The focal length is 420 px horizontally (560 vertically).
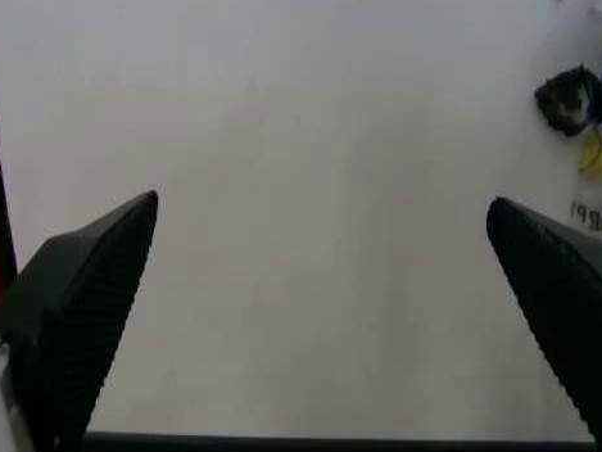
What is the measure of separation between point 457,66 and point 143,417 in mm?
542

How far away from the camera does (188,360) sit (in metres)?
0.572

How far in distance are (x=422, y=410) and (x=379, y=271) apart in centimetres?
16.1

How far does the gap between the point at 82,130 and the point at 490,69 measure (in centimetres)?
49.6

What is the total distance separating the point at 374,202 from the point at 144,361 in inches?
13.83

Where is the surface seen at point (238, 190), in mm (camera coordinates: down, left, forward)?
(-33, 78, 522)

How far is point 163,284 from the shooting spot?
0.551 m

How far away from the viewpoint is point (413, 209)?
52.0 centimetres

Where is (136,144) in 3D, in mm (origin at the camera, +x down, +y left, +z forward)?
(-76, 205, 514)

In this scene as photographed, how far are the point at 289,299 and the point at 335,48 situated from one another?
0.796ft

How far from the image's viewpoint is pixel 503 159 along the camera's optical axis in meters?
0.504

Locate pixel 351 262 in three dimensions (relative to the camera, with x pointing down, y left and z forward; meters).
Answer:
(0.034, -0.064, 0.536)

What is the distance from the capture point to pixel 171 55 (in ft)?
1.612

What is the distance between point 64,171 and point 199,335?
9.30 inches

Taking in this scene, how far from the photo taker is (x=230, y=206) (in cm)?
52.6

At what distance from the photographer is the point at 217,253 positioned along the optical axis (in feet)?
1.772

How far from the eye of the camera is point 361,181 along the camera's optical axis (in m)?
0.515

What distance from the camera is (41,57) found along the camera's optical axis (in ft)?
1.626
